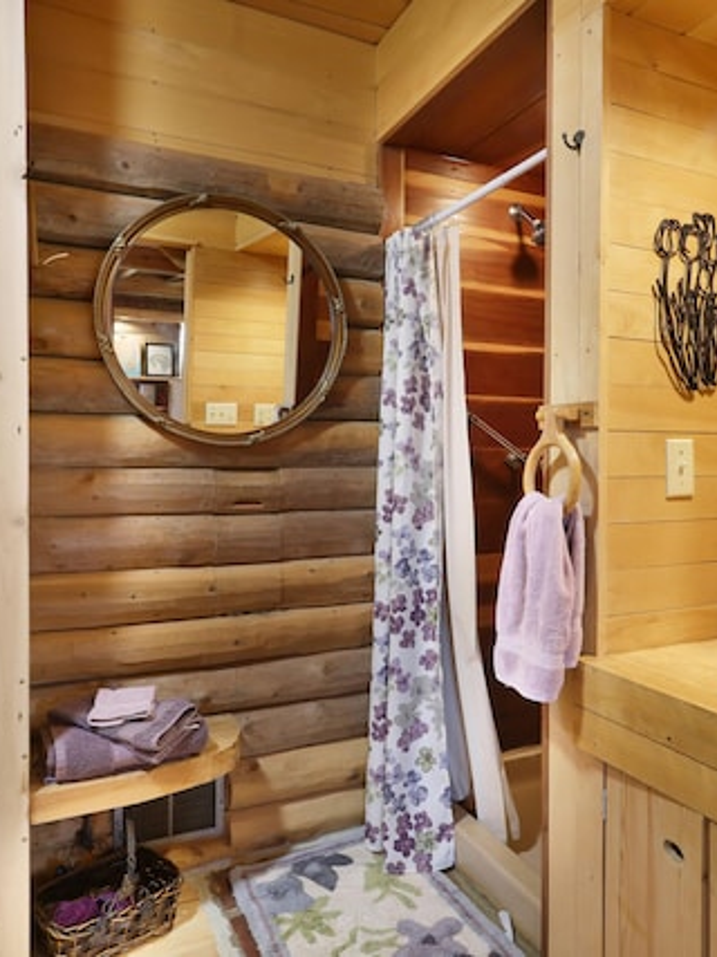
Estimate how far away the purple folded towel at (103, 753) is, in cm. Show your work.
Edges: (46, 755), (150, 760)
True span ≈ 25.5 cm
Apparent span = √((150 − 46)² + (760 − 755)²) = 104 px
Focal length ≈ 700 px
Depth = focal length × true span ÷ apparent span = 700 × 25.5 ÷ 104 = 171.6 cm
